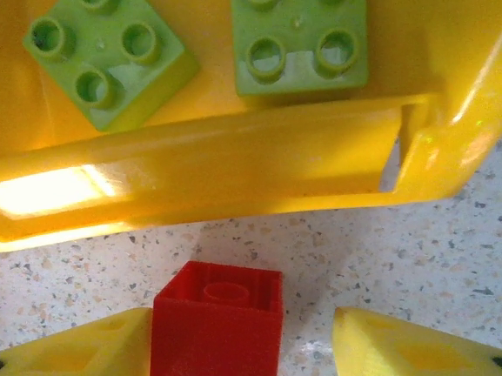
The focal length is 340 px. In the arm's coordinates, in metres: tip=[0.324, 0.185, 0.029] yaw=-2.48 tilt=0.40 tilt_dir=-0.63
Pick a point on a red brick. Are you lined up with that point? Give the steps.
Red brick: pixel (216, 343)
Where the gripper would land: (243, 325)
Error right in the picture: about -0.005 m
Error up in the picture: about 0.002 m
Picture right, in the arm's axes = (cos(yaw), sin(yaw)) = (cos(-2.48), sin(-2.48)) = (-0.789, -0.614)
Picture up, in the arm's axes = (-sin(yaw), cos(yaw)) = (0.614, -0.789)
Move = error right * picture right + error up * picture up = -0.005 * (-0.789, -0.614) + 0.002 * (0.614, -0.789) = (0.005, 0.001) m
New position = tip + move = (0.324, 0.185) + (0.005, 0.001) = (0.329, 0.186) m
Distance to move = sqrt(0.005^2 + 0.001^2) = 0.005 m
Lined up (within 0.02 m)? 0.005 < 0.02, so yes
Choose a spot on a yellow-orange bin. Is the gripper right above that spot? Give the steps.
Yellow-orange bin: pixel (220, 160)
Where the gripper would land: (243, 325)
Error right in the picture: about -0.001 m
Error up in the picture: about 0.044 m
Picture right, in the arm's axes = (cos(yaw), sin(yaw)) = (cos(-2.48), sin(-2.48)) = (-0.789, -0.614)
Picture up, in the arm's axes = (-sin(yaw), cos(yaw)) = (0.614, -0.789)
Move = error right * picture right + error up * picture up = -0.001 * (-0.789, -0.614) + 0.044 * (0.614, -0.789) = (0.028, -0.034) m
New position = tip + move = (0.324, 0.185) + (0.028, -0.034) = (0.352, 0.151) m
Distance to move = sqrt(0.028^2 + (-0.034)^2) = 0.044 m
Lined up (within 0.02 m)? 0.044 >= 0.02, so no
